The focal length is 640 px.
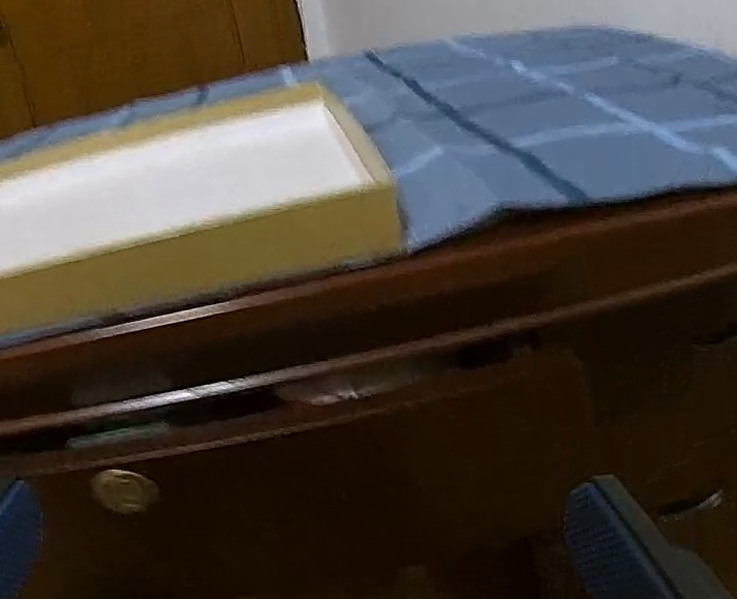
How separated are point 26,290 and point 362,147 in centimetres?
17.9

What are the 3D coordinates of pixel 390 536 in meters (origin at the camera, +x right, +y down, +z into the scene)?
(0.013, 0.124, 0.318)

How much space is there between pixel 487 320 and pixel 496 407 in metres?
0.04

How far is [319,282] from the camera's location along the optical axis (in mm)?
262

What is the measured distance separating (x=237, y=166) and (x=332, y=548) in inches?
9.73

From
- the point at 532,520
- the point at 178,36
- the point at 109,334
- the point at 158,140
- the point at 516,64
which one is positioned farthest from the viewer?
the point at 178,36

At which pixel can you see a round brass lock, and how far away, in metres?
(125, 492), 0.276 metres

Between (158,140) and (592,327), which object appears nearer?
(592,327)

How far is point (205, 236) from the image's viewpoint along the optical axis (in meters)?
0.24

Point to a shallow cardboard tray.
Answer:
[130, 227]

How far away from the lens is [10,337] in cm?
24.9

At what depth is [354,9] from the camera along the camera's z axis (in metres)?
1.43

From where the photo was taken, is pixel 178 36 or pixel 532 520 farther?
pixel 178 36

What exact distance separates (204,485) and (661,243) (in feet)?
0.81

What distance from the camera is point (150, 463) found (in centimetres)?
27.2

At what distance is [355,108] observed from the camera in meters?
0.51

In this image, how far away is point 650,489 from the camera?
0.45 m

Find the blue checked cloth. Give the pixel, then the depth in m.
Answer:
[606,123], 0.377 m

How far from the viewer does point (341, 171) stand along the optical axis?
36.6 centimetres

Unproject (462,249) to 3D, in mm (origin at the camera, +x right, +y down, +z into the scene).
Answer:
(40, -21, 268)
